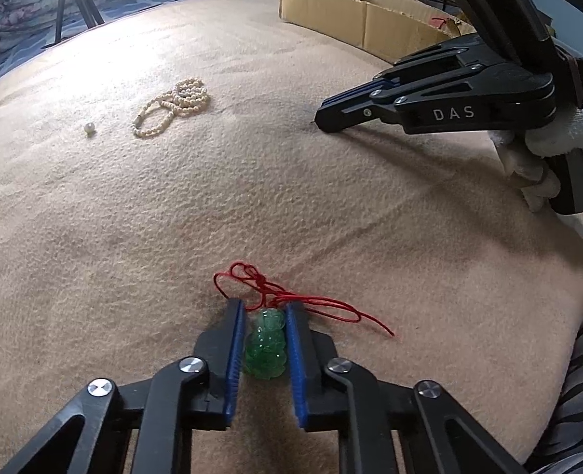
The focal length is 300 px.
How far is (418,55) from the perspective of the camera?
17.1cm

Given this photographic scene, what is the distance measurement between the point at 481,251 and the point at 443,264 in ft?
0.108

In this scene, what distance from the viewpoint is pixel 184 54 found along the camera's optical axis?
10.26 inches

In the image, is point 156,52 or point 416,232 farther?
point 156,52

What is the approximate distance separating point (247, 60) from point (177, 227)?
0.200 meters

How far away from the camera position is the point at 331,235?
14.6 cm

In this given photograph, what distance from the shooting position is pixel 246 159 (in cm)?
16.9

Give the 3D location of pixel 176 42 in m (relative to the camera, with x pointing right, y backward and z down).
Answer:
(-0.134, -0.286, -0.238)

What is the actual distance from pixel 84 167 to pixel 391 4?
48.3 centimetres

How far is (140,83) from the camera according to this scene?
0.732ft

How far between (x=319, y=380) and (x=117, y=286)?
0.329 ft

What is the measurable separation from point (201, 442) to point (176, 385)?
0.049m

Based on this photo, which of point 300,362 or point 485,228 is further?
point 485,228

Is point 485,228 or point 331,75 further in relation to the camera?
point 331,75

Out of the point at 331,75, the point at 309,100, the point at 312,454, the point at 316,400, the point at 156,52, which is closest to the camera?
the point at 316,400

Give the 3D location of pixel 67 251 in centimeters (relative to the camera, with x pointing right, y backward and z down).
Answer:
(-11.8, -12.5, 0.8)

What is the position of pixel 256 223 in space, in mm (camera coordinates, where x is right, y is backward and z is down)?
(-17, -145, -7)

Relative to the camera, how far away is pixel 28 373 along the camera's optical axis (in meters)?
0.087

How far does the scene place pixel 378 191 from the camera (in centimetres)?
16.5

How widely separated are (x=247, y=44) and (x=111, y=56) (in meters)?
0.174

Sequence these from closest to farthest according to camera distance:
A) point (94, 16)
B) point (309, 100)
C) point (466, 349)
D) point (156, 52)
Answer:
point (466, 349), point (309, 100), point (156, 52), point (94, 16)

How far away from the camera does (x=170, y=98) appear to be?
20.5cm

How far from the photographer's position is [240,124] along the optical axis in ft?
0.618
